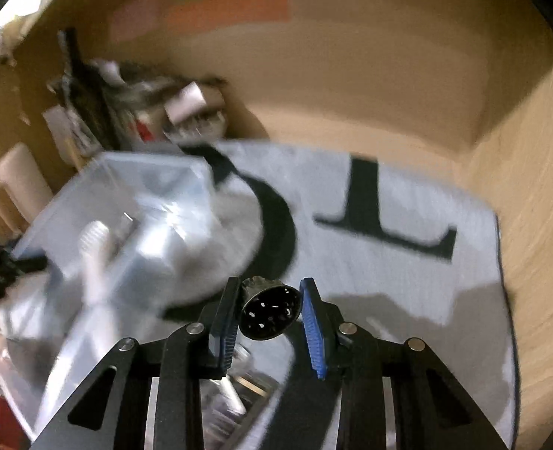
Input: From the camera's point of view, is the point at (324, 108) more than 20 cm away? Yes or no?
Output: yes
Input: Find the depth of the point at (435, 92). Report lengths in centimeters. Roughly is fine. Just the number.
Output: 24
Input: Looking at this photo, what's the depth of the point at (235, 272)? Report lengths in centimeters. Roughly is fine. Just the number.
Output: 20
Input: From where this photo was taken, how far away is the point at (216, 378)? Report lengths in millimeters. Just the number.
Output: 64
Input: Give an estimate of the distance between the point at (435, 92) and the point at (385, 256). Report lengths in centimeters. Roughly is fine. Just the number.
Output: 27
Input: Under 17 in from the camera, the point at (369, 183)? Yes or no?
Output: yes
